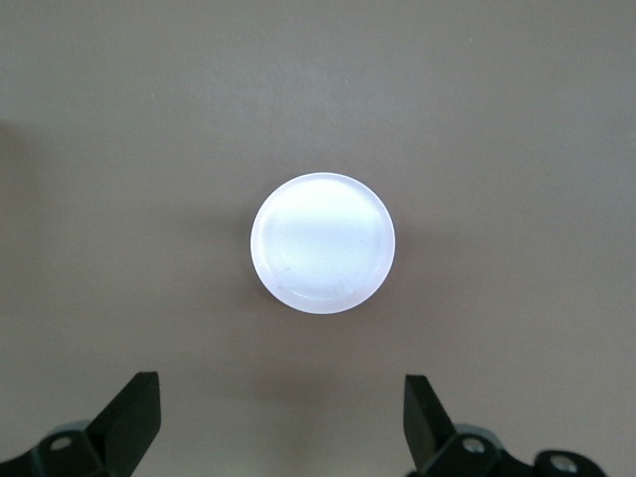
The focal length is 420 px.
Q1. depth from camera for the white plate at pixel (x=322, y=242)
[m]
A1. 0.547 meters

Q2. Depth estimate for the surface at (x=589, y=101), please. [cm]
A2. 52.4 centimeters

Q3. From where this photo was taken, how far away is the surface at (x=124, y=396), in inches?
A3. 5.1 inches

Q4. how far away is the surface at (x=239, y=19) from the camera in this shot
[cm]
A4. 49.5 centimeters

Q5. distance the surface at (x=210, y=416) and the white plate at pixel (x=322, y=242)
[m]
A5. 0.302 meters

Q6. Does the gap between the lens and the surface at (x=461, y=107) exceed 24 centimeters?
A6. yes

